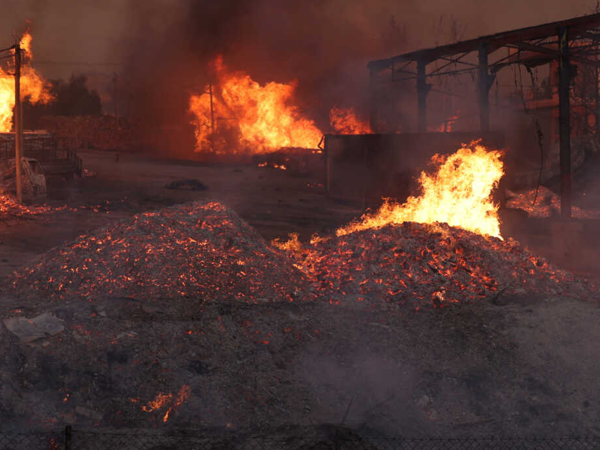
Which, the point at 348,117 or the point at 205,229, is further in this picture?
the point at 348,117

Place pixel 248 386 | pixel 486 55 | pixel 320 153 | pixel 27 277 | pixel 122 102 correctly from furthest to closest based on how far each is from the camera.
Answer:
pixel 122 102 > pixel 320 153 > pixel 486 55 > pixel 27 277 > pixel 248 386

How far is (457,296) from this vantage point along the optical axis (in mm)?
13825

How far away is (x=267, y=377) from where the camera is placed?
37.4 ft

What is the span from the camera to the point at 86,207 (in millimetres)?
28697

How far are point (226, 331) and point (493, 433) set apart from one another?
13.5 feet

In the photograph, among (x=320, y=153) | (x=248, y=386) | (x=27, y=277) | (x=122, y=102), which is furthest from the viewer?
(x=122, y=102)

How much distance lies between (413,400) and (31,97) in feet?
139

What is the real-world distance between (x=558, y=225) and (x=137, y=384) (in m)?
11.8

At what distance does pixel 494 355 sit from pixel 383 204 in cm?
957

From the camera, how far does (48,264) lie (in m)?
15.1

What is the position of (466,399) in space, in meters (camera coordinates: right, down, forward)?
(2.35, 2.42, 11.26)

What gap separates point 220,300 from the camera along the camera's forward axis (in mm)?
13340

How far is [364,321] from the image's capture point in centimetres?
1267

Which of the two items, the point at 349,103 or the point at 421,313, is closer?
the point at 421,313

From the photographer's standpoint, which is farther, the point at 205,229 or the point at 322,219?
the point at 322,219

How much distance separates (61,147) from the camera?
36517 millimetres

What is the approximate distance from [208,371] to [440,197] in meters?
10.1

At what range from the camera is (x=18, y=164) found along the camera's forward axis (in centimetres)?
2789

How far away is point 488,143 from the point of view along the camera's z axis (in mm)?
24773

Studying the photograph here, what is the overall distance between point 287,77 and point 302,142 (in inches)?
161

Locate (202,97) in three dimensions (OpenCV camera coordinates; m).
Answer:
(-5.87, -7.80, 46.83)

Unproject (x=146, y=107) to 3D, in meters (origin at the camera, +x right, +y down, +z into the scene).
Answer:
(-9.95, -7.68, 50.31)
